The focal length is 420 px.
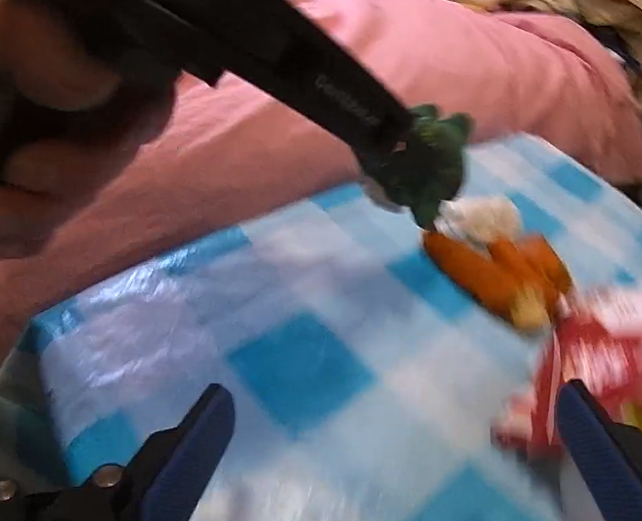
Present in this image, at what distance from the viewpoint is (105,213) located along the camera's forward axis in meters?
0.237

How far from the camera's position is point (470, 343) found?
213 mm

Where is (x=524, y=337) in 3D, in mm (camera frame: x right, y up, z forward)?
(116, -44, 218)

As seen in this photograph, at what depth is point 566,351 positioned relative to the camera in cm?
19.0

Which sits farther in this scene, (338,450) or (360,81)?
(338,450)

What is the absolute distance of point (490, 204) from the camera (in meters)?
0.279

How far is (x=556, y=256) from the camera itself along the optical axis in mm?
248

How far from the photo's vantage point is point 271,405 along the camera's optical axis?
180 millimetres

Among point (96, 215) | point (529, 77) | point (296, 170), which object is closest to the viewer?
point (96, 215)

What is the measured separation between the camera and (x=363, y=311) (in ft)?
0.737

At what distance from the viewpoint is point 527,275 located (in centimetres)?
23.8

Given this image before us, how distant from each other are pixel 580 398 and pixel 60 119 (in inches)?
6.21

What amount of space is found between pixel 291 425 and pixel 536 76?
0.516 metres

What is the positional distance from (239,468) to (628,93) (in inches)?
31.72

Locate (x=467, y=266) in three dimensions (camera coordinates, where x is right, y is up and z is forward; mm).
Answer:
(87, -4, 239)

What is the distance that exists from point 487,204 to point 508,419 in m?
0.160

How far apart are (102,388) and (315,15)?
1.698ft

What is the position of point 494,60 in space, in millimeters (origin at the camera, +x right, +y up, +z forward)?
(206, 253, 447)

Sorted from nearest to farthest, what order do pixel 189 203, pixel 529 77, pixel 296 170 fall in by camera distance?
pixel 189 203 → pixel 296 170 → pixel 529 77

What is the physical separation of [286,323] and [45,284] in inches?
6.26

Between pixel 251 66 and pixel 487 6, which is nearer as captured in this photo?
pixel 251 66

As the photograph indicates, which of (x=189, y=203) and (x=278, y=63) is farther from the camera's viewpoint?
(x=189, y=203)

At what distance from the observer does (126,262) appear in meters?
0.246
